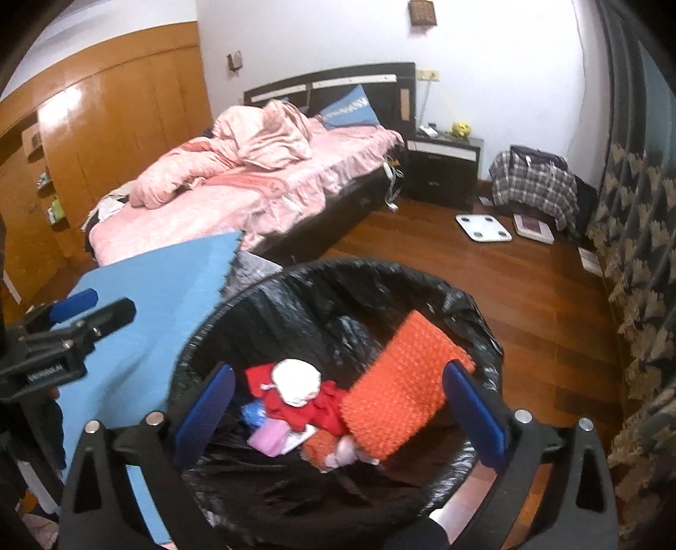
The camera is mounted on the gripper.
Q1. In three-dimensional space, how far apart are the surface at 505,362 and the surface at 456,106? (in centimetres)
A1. 170.6 centimetres

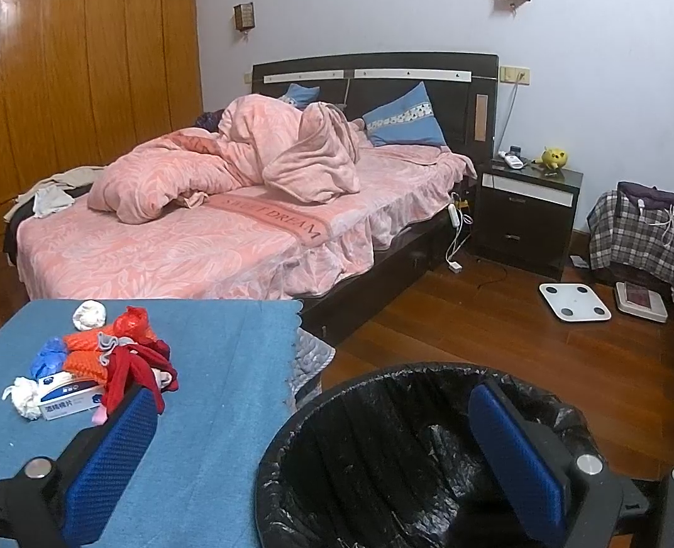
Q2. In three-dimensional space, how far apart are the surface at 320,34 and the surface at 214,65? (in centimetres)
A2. 132.1 centimetres

